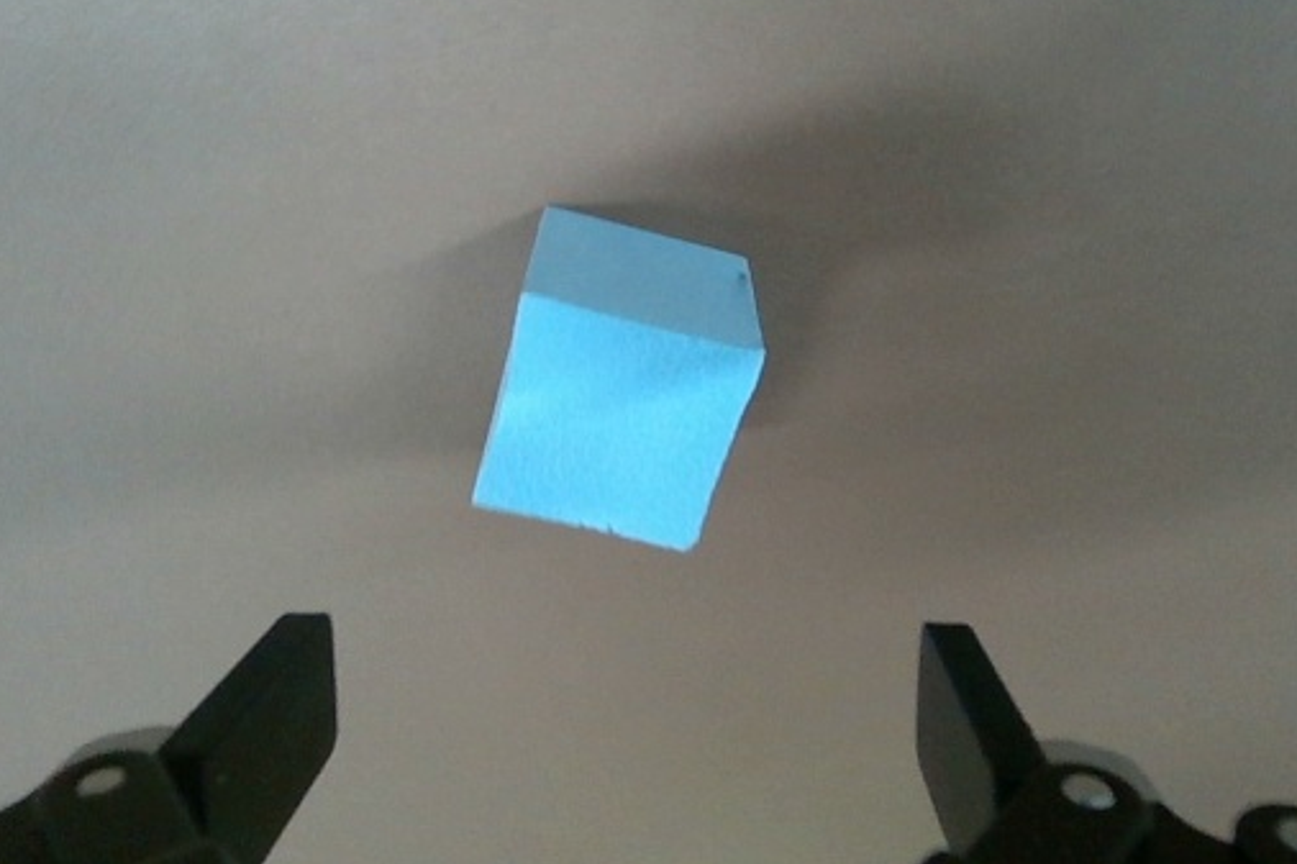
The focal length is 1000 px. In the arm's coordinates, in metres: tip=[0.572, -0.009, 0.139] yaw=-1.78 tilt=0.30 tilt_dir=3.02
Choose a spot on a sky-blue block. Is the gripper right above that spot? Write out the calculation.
Sky-blue block: pixel (634, 367)
Going straight down, the gripper lands at: (635, 436)
Gap right in the picture: about 0.000 m
Gap up in the picture: about 0.019 m
Picture right, in the arm's axes = (cos(yaw), sin(yaw)) = (cos(-1.78), sin(-1.78)) = (-0.208, -0.978)
Picture up, in the arm's axes = (-sin(yaw), cos(yaw)) = (0.978, -0.208)
Move = gap right * picture right + gap up * picture up = 0.000 * (-0.208, -0.978) + 0.019 * (0.978, -0.208) = (0.019, -0.004) m
Goal = tip + move = (0.572, -0.009) + (0.019, -0.004) = (0.591, -0.013) m
Distance to move = sqrt(0.019^2 + (-0.004)^2) = 0.019 m
Lined up (within 0.02 m)? 0.019 < 0.02, so yes
